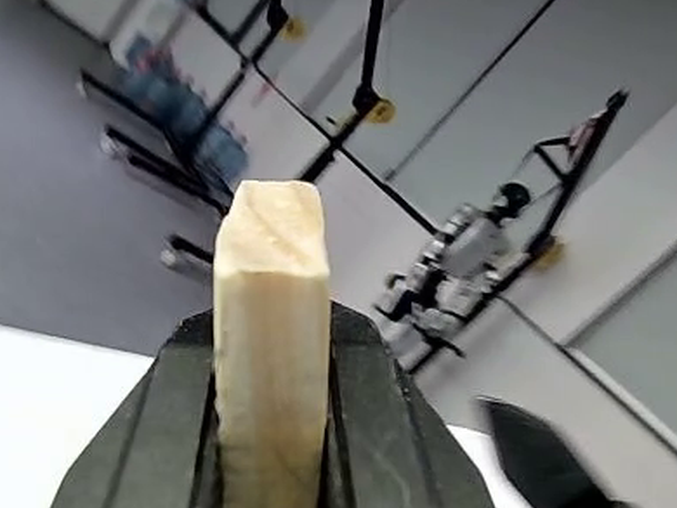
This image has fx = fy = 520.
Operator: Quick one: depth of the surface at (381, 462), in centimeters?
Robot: Around 6.0 cm.
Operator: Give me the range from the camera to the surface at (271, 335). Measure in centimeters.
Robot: Around 6.1 cm.
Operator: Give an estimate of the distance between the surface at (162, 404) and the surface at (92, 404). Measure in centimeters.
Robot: Around 42.8 cm.
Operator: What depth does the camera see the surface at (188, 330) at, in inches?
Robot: Around 3.1 in.
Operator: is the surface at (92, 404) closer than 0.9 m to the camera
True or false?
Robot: True.
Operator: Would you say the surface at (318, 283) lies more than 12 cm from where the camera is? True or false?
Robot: False.
